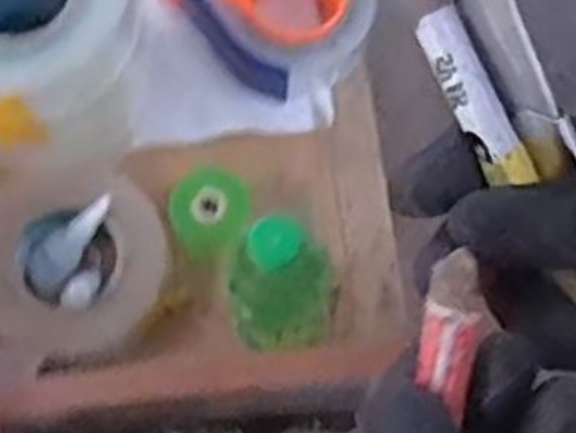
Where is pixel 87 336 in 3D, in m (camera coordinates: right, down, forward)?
(-0.144, 0.087, 0.699)

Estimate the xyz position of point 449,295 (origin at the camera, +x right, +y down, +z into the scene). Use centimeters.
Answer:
(3.9, 1.9, 23.7)

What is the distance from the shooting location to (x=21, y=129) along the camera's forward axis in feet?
2.098

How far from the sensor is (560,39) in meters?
1.574

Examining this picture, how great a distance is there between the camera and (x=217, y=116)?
791 millimetres

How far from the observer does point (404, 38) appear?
155.8 cm

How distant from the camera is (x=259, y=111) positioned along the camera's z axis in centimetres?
79.2

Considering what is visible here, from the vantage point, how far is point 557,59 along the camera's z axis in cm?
158.8

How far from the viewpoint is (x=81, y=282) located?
0.692 metres

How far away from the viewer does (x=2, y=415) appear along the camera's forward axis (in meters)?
0.523

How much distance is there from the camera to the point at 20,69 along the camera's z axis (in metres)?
0.640

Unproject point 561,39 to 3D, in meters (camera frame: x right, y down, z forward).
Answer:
(0.439, -0.281, 1.576)
